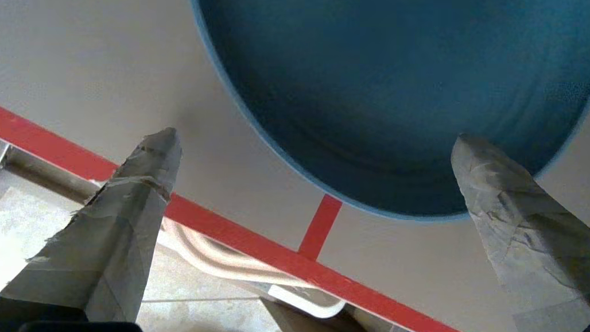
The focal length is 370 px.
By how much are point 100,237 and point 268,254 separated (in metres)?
0.08

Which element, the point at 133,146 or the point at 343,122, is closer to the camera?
the point at 133,146

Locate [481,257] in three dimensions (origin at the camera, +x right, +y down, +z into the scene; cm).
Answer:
(9.5, 4.6, 19.1)

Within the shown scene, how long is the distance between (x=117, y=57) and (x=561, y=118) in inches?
7.70

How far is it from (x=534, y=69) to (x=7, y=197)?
635mm

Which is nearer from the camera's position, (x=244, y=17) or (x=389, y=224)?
(x=244, y=17)

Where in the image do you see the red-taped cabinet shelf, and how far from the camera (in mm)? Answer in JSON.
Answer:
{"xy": [62, 69], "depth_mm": 121}

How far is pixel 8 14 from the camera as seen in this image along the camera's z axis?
0.375 feet

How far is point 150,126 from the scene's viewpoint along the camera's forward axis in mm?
132

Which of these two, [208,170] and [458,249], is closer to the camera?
[208,170]

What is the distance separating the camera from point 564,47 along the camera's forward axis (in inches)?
7.28

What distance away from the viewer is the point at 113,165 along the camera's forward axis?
0.426 ft

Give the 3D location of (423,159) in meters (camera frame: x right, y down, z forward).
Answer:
(0.057, -0.003, 0.168)

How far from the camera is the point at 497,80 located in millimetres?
179

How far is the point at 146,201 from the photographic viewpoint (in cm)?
9.4

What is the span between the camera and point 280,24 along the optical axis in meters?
0.14

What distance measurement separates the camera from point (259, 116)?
0.13 meters
